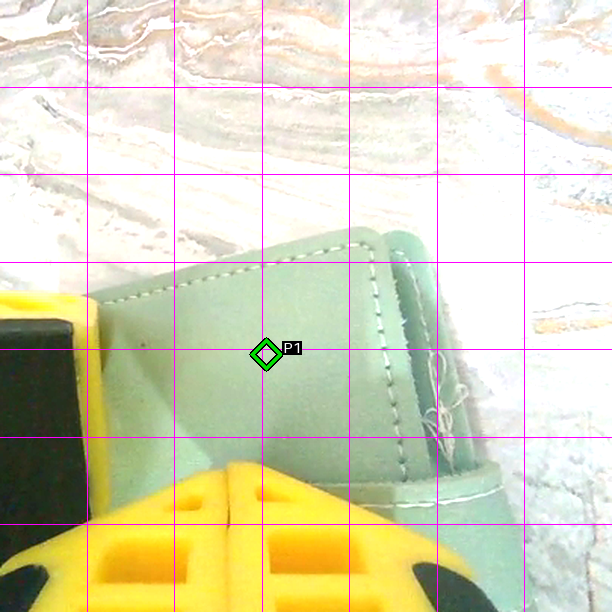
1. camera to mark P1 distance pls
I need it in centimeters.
Maybe 10.0 cm.
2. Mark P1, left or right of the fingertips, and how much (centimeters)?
Approximately 0.6 cm to the right.
